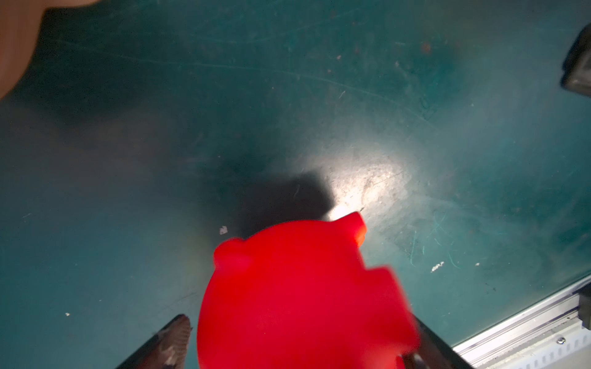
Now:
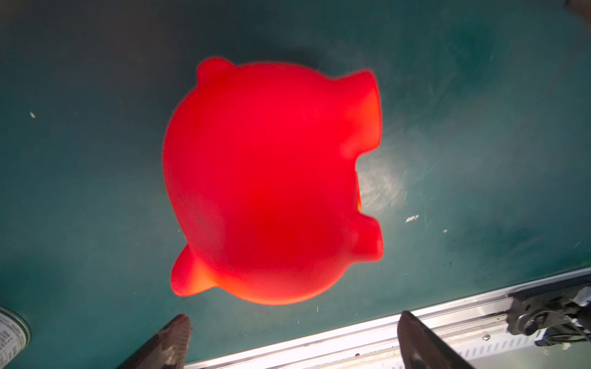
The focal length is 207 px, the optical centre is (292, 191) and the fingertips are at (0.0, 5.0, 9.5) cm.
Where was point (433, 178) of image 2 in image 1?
[447, 226]
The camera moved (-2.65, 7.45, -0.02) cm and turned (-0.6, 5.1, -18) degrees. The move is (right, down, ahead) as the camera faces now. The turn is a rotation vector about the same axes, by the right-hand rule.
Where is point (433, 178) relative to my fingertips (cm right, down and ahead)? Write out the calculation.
In image 1: (447, 226)
Lens distortion: small
Corrected for the turn = (447, 226) rotated by (0.6, -5.1, 18) degrees = (403, 263)
Parallax in y = 263 − 178 = 85 px
Pixels from centre = 263 − 191 = 72 px
Depth = (focal length × move down − pixels from centre × move ahead) ÷ parallax = (207 × 7.45 − 72 × (-0.02)) ÷ 85 = (1542.15 − (-1.44)) ÷ 85 = 1543.59 ÷ 85 = 18.2 cm
Right of the camera = (x − centre x) × depth ÷ focal length = (433 − 292) × 18.2 ÷ 207 = 12.4 cm
Down from the camera = (y − centre y) × depth ÷ focal length = (178 − 191) × 18.2 ÷ 207 = -1.1 cm
Offset = (right, down, depth) − fingertips = (12.4, -1.1, 18.2) − (0.0, 5.0, 9.5) = (12.4, -6.1, 8.7) cm
Is that point where the fingertips would close? no
